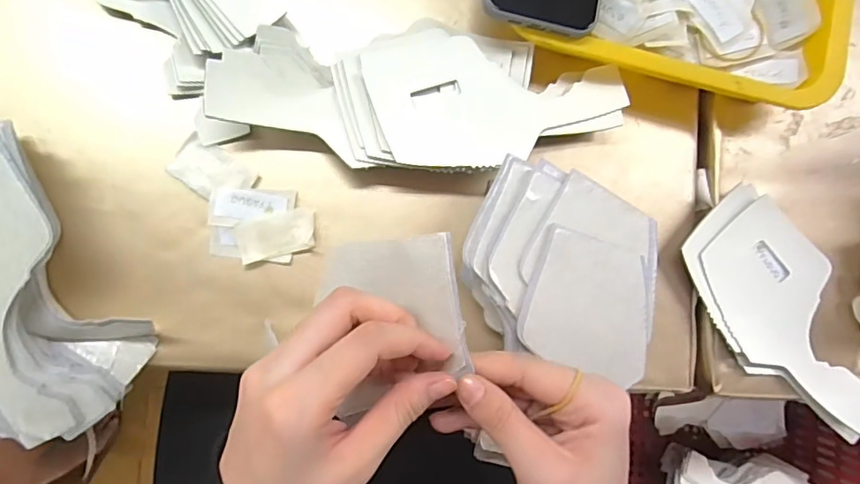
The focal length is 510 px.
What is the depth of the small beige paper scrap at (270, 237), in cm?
35.5
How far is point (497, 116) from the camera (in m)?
0.35
